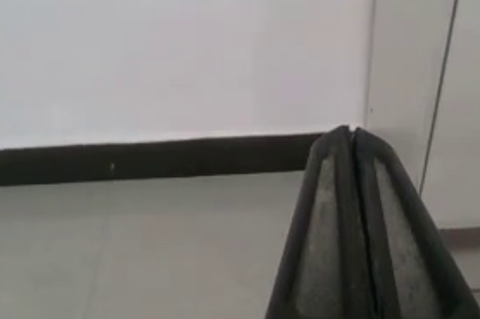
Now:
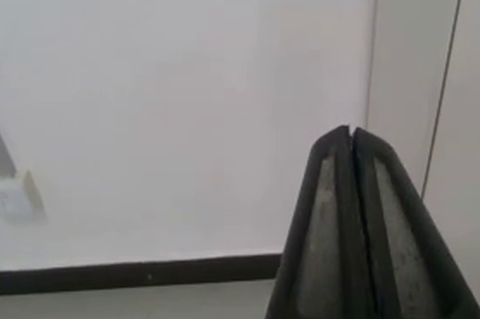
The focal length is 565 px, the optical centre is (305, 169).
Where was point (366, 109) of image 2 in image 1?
out of view
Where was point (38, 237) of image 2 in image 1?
out of view
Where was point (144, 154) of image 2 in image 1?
out of view
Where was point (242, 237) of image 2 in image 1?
[224, 111]
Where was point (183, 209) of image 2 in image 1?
[149, 66]
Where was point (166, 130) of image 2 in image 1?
out of view
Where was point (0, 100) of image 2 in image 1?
out of view
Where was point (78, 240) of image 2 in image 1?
[20, 110]
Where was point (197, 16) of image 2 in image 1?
out of view
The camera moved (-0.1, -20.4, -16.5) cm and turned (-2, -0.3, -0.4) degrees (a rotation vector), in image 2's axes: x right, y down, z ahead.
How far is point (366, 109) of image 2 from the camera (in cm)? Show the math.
In image 1: out of view, so can't triangulate
Depth ≈ 73.6 cm
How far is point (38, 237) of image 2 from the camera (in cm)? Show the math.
In image 1: out of view, so can't triangulate
Depth ≈ 83.3 cm
